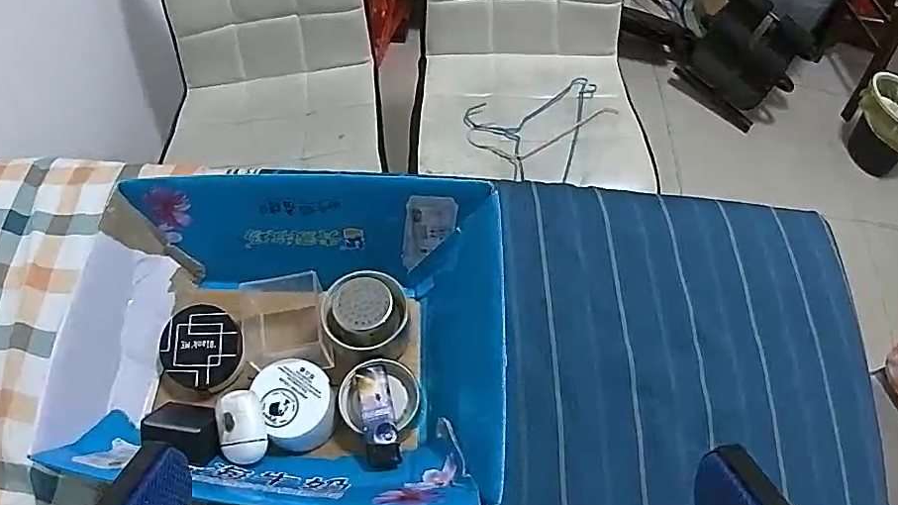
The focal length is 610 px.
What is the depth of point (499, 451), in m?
0.362
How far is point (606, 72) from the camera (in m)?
1.144
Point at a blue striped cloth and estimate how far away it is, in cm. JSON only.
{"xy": [645, 394], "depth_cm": 49.6}
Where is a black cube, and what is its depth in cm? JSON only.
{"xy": [181, 429], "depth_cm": 41.5}
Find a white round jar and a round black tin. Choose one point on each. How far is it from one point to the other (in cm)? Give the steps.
White round jar: at (295, 389), depth ≈ 45.7 cm
Round black tin: at (199, 340), depth ≈ 48.5 cm
Difference in the image plane ≈ 9.7 cm
Depth difference = 48.5 − 45.7 = 2.8 cm
Straight-line distance = √(difference in the image plane² + depth difference²) = √(9.7² + 2.8²) = 10.1 cm
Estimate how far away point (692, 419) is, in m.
0.483
